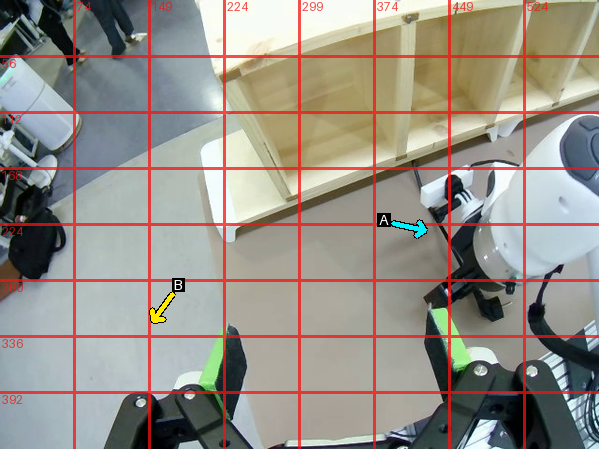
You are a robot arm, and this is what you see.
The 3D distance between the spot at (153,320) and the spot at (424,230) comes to 1350mm.
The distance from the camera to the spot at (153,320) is 1457mm.
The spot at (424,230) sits 544mm from the camera.
